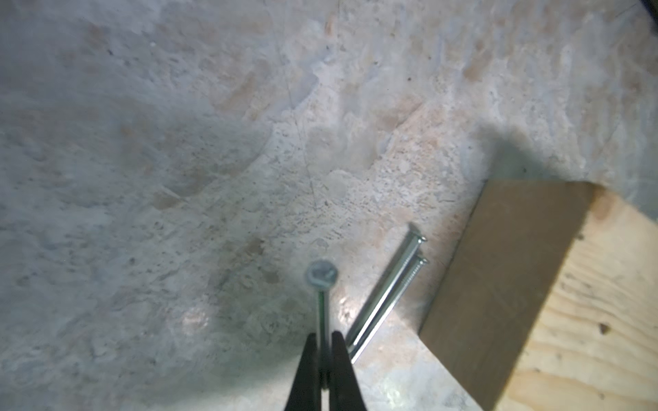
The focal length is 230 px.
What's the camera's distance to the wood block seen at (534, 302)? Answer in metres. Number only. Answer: 0.075
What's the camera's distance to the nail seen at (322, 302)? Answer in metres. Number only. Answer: 0.097
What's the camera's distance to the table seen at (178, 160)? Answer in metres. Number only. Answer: 0.080
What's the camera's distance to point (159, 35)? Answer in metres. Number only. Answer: 0.075
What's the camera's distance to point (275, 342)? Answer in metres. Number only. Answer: 0.096
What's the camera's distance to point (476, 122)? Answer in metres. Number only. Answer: 0.104
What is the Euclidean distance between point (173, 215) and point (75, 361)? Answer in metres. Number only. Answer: 0.059
